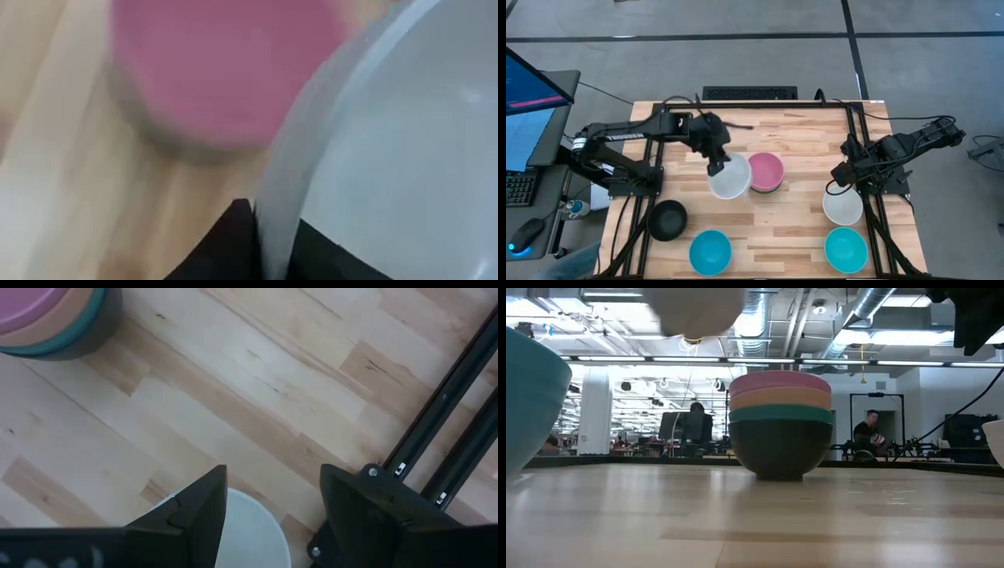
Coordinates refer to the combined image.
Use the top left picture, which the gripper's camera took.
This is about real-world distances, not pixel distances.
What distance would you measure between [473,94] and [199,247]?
107 millimetres

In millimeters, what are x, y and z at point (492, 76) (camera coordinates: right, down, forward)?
(77, -20, 131)

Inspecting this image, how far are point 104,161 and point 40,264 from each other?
0.09 meters

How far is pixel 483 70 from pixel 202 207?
245mm

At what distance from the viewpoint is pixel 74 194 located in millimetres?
297

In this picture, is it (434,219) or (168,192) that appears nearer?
(434,219)

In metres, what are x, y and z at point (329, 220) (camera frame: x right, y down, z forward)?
(0.025, 0.026, 0.126)

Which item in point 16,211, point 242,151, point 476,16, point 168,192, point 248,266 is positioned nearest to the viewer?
point 248,266

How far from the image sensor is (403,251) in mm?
137

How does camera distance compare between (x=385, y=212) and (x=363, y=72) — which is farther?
(x=385, y=212)

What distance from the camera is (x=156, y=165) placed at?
1.067ft

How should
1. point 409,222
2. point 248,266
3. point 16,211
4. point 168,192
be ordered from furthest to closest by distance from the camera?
point 168,192 > point 16,211 > point 409,222 > point 248,266

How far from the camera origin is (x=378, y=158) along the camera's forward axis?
0.13m

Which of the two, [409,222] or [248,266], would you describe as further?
[409,222]

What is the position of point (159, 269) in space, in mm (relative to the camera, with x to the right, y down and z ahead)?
(-72, 103, 307)

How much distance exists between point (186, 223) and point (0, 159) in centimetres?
15.3

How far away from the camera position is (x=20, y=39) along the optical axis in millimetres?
308

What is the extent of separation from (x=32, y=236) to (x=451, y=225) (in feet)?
0.90

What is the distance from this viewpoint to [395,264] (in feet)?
0.45

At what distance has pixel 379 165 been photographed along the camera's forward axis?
130 mm

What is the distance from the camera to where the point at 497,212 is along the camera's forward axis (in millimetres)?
144

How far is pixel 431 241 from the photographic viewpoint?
139 millimetres

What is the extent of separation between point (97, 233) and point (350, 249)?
0.23m
